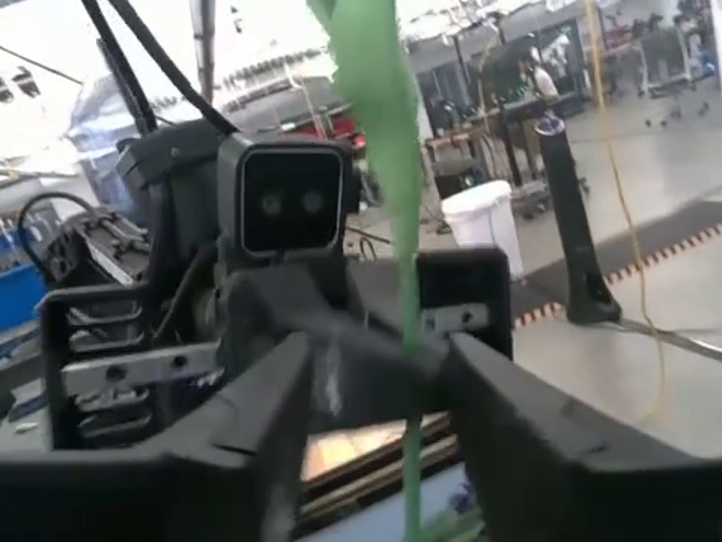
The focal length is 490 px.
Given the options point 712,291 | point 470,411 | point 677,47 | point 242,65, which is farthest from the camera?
point 677,47

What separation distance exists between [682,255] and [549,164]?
1.085 metres

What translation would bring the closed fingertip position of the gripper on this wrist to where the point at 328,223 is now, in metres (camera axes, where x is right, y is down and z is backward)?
(-0.019, -0.039, -0.093)

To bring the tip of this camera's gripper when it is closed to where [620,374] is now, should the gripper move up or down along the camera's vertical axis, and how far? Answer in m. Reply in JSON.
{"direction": "down", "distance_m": 0.380}

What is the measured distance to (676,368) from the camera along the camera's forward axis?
1838 mm

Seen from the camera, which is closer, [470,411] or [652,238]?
[470,411]

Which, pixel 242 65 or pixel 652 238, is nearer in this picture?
pixel 652 238

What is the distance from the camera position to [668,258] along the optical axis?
8.796 ft

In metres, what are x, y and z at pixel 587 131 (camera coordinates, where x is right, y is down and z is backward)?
(2.025, -1.251, -4.463)

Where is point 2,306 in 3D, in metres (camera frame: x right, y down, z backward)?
(-1.390, 0.137, -1.791)

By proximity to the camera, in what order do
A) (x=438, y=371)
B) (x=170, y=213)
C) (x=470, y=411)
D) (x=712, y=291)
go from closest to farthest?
(x=470, y=411) → (x=438, y=371) → (x=170, y=213) → (x=712, y=291)

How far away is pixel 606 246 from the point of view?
119.36 inches

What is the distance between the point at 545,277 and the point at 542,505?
306.5cm

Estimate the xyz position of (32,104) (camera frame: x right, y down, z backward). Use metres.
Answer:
(-2.492, -1.258, -3.522)

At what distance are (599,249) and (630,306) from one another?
77.7cm

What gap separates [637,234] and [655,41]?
2.351 metres

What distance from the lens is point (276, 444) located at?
0.068 m

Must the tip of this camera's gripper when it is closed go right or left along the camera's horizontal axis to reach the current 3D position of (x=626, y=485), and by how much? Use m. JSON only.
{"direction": "right", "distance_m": 0.022}

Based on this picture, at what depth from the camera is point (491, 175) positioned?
430.0 cm

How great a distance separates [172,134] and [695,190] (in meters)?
3.915

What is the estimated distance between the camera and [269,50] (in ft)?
12.629

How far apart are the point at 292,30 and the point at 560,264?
2.723 m

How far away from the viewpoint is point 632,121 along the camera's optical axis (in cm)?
463.7

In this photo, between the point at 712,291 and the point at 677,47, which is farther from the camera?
the point at 677,47

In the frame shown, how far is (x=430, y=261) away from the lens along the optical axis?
0.187 m

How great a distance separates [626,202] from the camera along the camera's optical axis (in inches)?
140.82

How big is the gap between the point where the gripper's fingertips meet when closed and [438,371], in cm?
2.4
